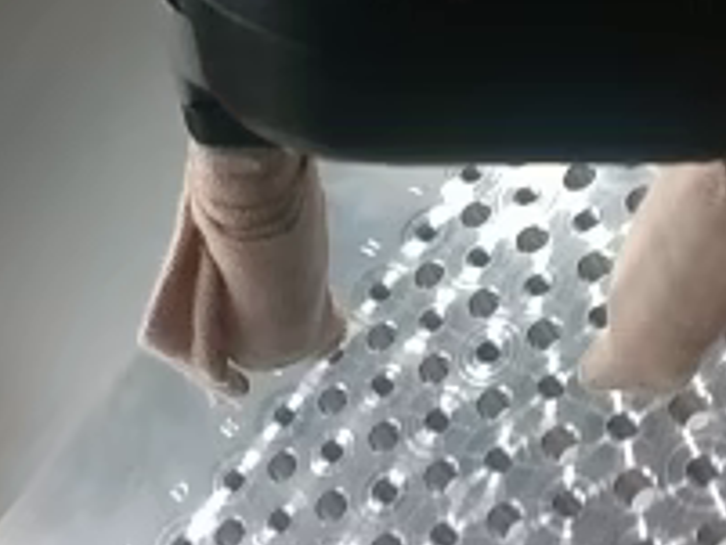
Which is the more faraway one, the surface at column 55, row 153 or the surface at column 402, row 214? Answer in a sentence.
Between the surface at column 55, row 153 and the surface at column 402, row 214, the more distant from the lens is the surface at column 55, row 153.
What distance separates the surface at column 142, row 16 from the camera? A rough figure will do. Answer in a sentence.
Seen from the camera, the surface at column 142, row 16 lies at a depth of 1846 mm.
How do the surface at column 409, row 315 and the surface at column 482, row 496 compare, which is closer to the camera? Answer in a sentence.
Between the surface at column 409, row 315 and the surface at column 482, row 496, the one closer to the camera is the surface at column 482, row 496.
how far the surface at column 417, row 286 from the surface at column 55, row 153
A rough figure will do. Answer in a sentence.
The estimated distance from the surface at column 55, row 153 to the surface at column 417, row 286 is 1560 mm.
